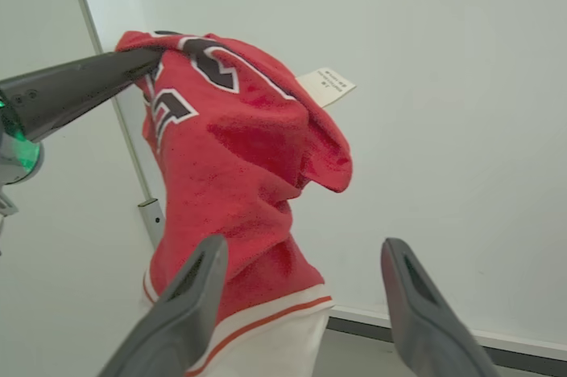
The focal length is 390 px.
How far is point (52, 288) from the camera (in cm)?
72.9
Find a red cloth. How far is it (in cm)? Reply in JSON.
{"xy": [243, 137], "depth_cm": 18.4}
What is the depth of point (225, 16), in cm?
73.4
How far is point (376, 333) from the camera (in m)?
0.881
